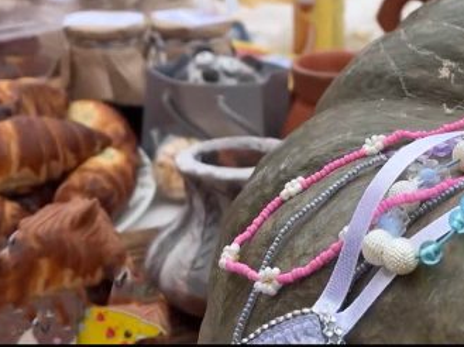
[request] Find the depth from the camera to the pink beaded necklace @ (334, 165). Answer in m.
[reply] The camera is 0.662 m from the pink beaded necklace @ (334, 165).
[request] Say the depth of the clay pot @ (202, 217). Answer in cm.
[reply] Its depth is about 82.4 cm.
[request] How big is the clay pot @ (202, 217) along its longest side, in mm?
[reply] Probably 100 mm.
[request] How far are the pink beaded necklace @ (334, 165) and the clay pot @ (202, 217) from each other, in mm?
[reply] Estimated: 183 mm.
